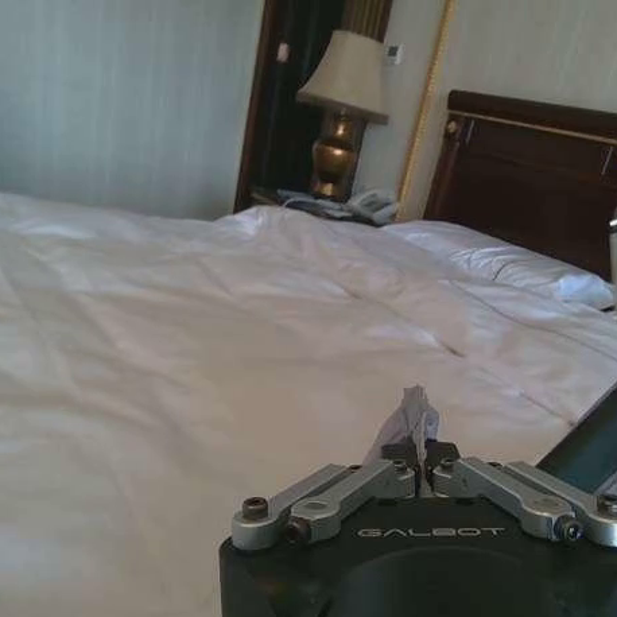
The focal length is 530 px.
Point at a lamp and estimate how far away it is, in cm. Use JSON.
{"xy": [346, 84], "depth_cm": 231.5}
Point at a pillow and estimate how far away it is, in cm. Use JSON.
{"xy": [489, 259], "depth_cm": 174.1}
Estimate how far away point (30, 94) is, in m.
2.715
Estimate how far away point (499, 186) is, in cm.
210.6
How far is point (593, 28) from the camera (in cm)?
184.8
